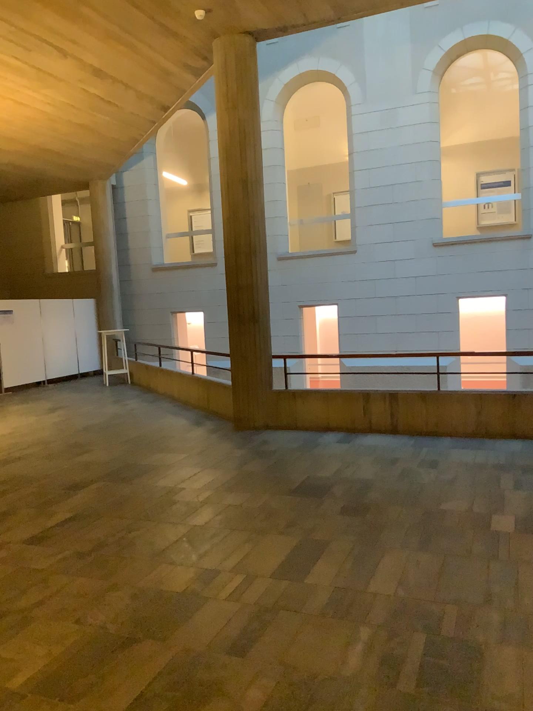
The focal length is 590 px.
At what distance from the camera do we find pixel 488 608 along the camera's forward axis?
2.91m

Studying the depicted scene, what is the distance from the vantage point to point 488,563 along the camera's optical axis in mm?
3361

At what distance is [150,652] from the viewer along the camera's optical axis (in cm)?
267

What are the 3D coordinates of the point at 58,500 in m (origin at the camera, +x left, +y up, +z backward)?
(1.68, -1.23, -4.78)

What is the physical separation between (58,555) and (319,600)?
69.0 inches

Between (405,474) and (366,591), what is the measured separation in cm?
198

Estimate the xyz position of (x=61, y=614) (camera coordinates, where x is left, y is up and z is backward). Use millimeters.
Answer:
(1061, -1381, -3064)

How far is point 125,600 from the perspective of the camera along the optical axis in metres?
3.18

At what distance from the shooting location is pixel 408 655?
101 inches

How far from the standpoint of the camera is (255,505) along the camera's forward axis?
14.9 ft

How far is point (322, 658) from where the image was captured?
2566 mm

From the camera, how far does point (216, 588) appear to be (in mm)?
3256

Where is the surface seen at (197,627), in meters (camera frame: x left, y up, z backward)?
(0.33, -1.36, -2.87)

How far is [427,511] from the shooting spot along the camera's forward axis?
4184 millimetres
